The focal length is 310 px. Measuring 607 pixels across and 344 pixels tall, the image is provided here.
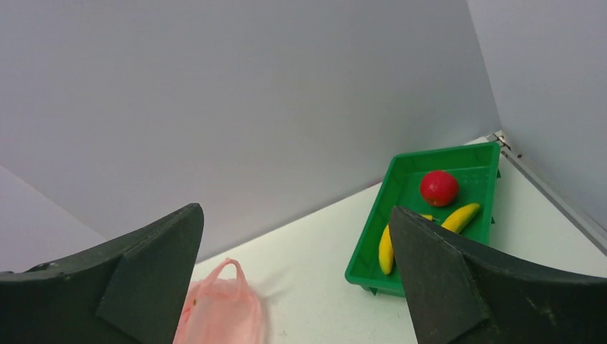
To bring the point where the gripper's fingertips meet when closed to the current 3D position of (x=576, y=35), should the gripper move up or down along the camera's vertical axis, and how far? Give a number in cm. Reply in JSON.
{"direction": "up", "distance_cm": 18.2}

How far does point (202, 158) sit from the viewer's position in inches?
32.93

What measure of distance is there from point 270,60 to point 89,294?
2.238 ft

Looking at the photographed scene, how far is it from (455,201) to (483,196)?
5.5cm

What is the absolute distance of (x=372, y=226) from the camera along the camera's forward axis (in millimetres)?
688

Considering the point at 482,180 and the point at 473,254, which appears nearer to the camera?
the point at 473,254

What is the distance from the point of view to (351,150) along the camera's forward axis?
823mm

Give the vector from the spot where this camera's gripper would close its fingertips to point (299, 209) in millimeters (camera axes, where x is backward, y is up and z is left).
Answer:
(-791, -96, 2)

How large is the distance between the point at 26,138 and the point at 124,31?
1.386 feet

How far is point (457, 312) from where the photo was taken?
8.5cm

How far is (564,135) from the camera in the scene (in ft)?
1.640

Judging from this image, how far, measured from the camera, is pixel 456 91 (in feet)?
2.391

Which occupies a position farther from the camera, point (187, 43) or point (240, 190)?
point (240, 190)

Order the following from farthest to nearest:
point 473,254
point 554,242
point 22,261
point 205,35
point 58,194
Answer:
point 58,194 > point 22,261 > point 205,35 > point 554,242 > point 473,254

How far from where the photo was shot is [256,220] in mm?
966

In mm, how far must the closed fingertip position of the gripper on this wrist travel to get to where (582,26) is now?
430

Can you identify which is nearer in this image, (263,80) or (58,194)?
(263,80)

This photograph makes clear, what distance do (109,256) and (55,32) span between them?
0.807 m

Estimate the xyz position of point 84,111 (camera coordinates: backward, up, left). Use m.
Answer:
(-0.756, 0.148, 0.533)

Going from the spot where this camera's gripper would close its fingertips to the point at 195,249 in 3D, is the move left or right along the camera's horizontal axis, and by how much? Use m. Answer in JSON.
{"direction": "left", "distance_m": 0.044}

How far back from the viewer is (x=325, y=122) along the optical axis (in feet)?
2.557

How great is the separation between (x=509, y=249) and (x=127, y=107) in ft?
2.853

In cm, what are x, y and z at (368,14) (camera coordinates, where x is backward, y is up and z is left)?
(-63.9, 32.4, -13.9)

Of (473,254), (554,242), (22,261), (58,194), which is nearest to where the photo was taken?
(473,254)

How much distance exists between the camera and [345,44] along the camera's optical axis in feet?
2.210

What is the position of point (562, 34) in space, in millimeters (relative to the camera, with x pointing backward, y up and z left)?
(-392, 176, -335)

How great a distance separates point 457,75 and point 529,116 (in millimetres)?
181
